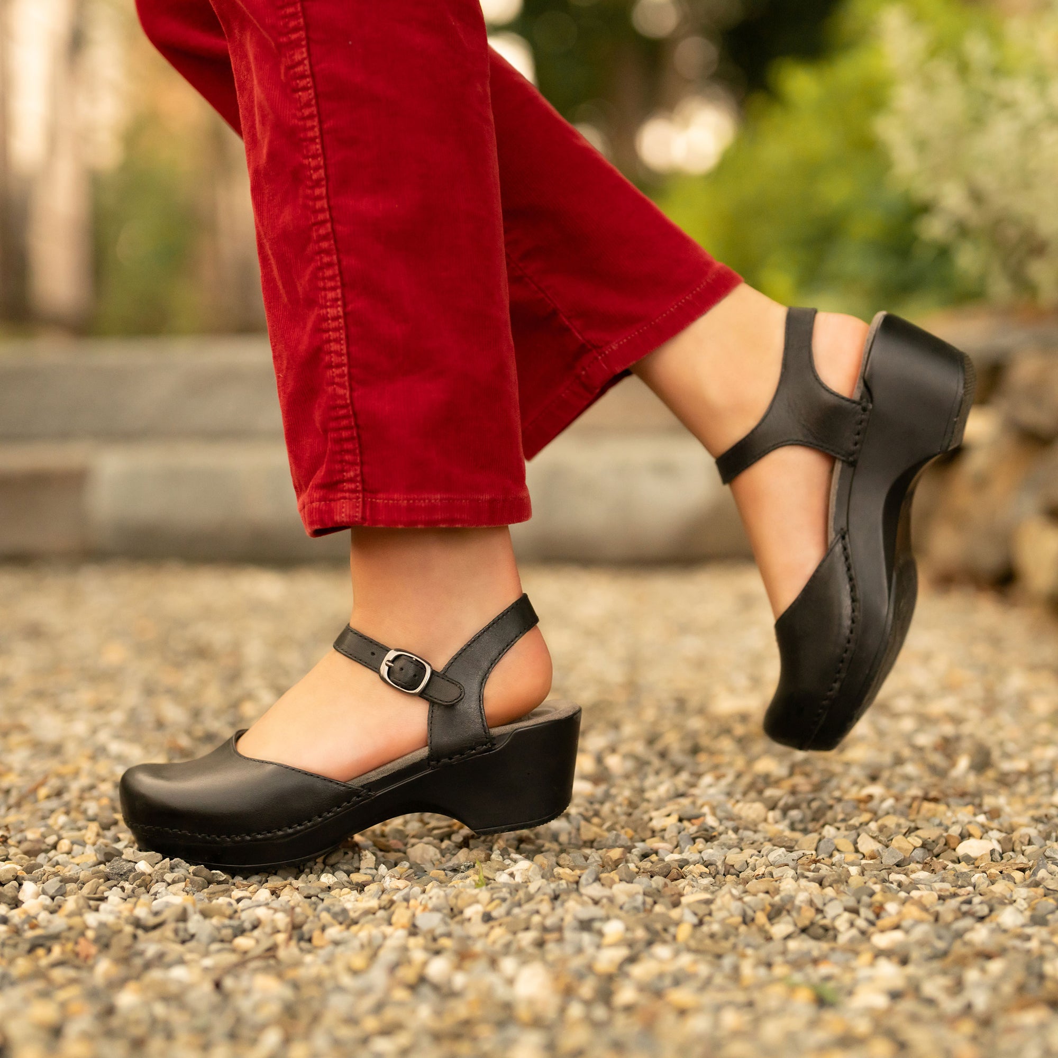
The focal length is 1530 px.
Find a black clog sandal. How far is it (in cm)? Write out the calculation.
Pixel: (330, 808)
Edge pixels: (133, 833), (577, 713)
Apparent span = sqrt((577 - 133)**2 + (833 - 713)**2) = 460 px
Actual span ~ 25.5 cm
Depth = focal length * actual span / apparent span = 1530 * 25.5 / 460 = 84.8 cm
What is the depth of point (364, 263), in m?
0.765
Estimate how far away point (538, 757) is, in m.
0.854
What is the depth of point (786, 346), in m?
0.901
